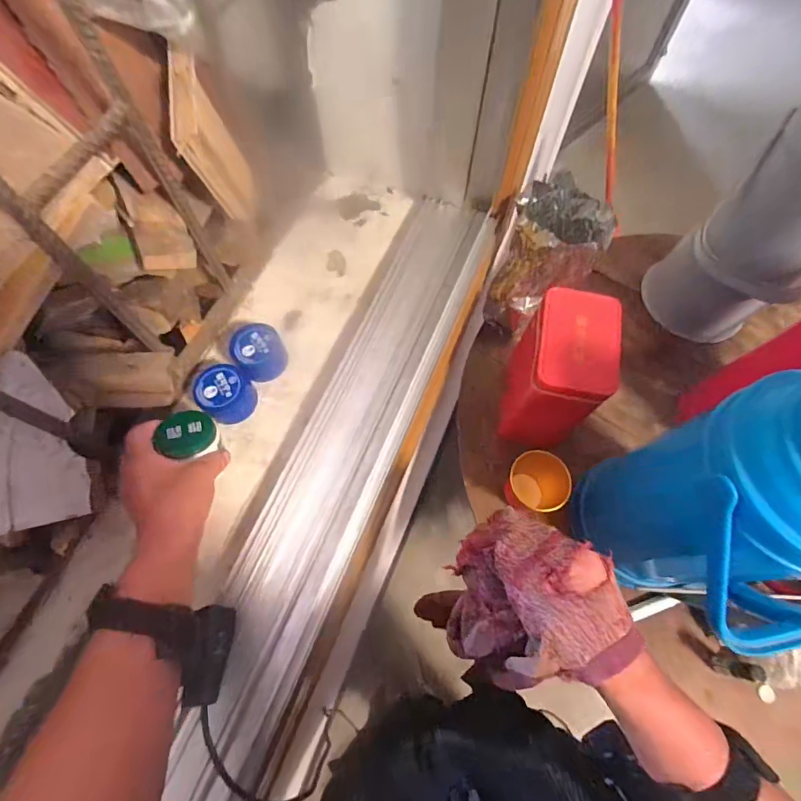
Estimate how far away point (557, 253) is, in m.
0.619
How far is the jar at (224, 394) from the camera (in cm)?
54.0
